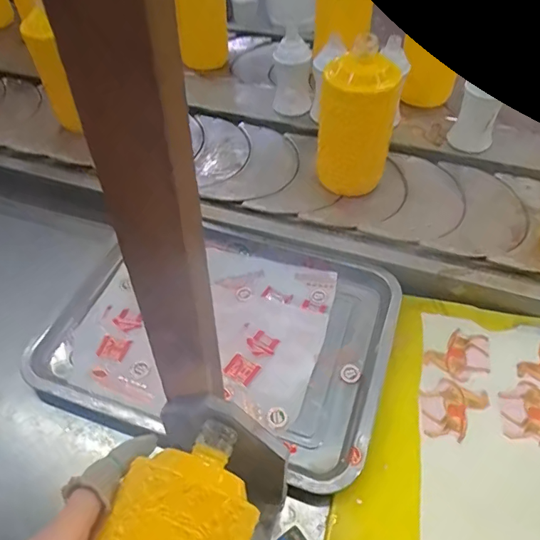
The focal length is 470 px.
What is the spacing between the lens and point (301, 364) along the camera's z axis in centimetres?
47.5

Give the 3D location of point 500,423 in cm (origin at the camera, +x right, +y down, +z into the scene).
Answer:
(21.4, 14.3, 43.2)

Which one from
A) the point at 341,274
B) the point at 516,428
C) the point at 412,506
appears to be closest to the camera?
the point at 412,506

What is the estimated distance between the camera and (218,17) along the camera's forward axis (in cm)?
83.1

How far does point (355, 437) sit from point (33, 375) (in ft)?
0.995

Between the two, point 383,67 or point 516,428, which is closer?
point 516,428

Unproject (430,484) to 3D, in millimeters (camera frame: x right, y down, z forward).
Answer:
(136, 182, 395)

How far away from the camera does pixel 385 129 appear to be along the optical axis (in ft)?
1.864

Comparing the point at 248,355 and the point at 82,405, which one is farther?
the point at 248,355

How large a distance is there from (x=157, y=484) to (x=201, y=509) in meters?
0.029

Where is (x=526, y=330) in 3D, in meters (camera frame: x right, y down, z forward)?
(0.277, 0.066, 0.501)

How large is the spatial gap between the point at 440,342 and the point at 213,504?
32.0cm

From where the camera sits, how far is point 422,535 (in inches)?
14.44

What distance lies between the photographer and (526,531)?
1.224 ft

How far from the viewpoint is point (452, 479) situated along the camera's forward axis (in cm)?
40.0

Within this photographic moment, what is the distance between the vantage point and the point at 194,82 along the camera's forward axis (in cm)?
78.0

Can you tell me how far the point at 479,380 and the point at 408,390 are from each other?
0.251 feet

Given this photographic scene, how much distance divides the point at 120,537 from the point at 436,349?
0.352 m

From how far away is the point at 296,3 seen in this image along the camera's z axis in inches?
39.65

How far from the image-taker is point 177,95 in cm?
18.1

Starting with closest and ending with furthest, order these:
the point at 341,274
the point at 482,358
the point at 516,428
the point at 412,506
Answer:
the point at 412,506 → the point at 516,428 → the point at 482,358 → the point at 341,274

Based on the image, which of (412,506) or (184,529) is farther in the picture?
(412,506)

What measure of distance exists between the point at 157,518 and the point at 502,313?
1.393ft
